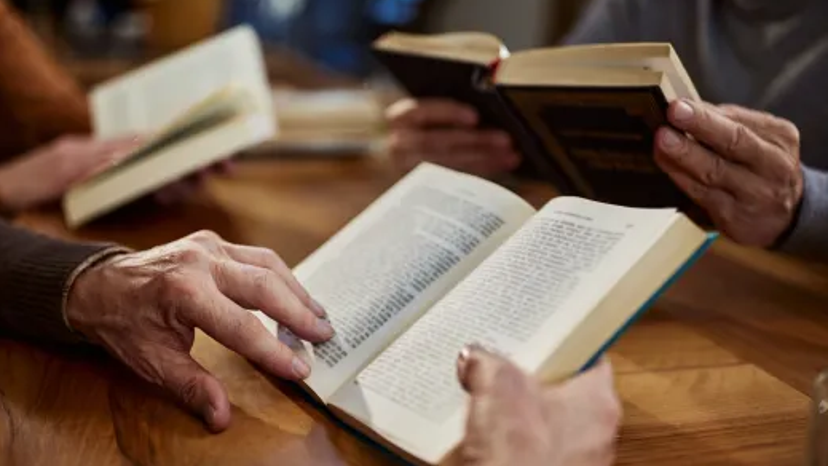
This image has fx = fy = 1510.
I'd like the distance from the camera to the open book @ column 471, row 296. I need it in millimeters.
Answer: 896 millimeters
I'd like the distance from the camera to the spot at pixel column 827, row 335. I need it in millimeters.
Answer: 1032 millimeters
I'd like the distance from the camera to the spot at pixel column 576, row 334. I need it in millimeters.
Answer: 821 millimeters
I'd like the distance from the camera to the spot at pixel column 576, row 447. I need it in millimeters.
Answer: 764 millimeters
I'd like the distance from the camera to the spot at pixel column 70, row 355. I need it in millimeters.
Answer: 983 millimeters
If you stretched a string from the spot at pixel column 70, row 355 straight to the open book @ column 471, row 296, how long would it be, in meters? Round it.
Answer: 0.27 meters
